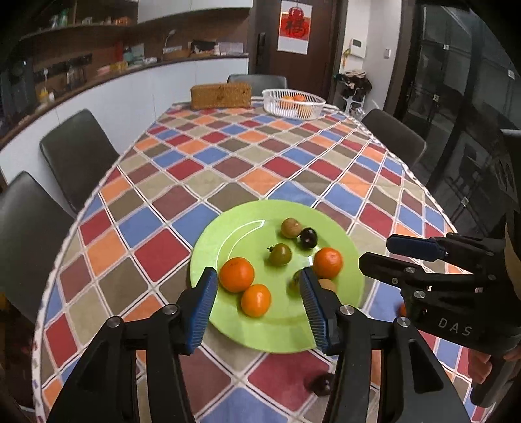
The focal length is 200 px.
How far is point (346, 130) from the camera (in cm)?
66.1
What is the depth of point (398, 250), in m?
0.153
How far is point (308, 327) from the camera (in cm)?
19.1
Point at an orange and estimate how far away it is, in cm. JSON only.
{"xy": [237, 272], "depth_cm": 20.9}
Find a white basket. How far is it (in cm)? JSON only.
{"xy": [308, 110], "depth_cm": 66.3}
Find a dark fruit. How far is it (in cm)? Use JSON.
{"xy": [308, 235], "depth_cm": 26.2}
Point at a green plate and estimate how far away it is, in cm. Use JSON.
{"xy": [248, 228], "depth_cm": 28.7}
